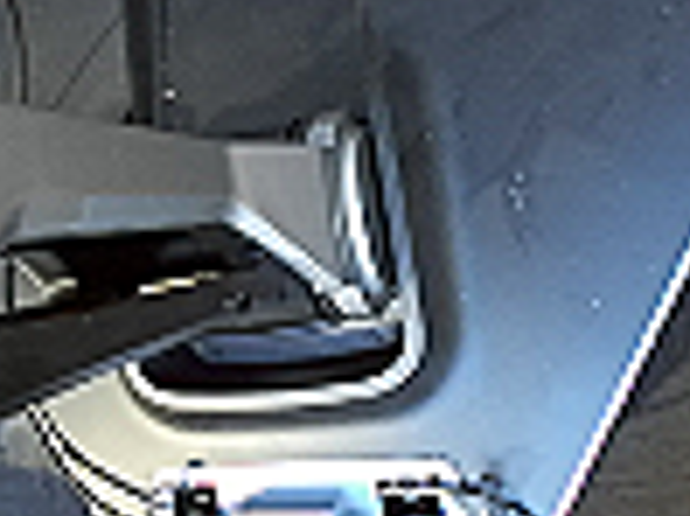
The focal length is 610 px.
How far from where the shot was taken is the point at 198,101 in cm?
47.6

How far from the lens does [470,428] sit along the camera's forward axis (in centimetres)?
39.0

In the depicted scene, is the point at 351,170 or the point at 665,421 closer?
the point at 351,170

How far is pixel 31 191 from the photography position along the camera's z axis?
0.473ft

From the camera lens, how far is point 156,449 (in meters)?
0.452

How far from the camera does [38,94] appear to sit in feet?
1.611

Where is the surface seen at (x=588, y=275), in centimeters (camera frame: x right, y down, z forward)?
(14.3, 1.0, 37.2)

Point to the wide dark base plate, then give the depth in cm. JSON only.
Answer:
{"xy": [568, 177], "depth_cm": 37.7}

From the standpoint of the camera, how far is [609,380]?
36.7 centimetres

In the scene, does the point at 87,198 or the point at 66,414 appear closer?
the point at 87,198

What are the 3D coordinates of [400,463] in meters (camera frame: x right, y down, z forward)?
(0.036, 0.134, 0.398)

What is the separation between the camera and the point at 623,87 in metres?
0.370

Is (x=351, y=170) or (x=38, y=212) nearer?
(x=38, y=212)

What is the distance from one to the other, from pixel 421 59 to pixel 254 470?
30.4 centimetres

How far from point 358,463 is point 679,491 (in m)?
0.396

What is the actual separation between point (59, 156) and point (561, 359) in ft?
1.029

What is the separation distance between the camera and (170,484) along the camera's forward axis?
44.6cm

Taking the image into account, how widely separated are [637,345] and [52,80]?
47.2 cm
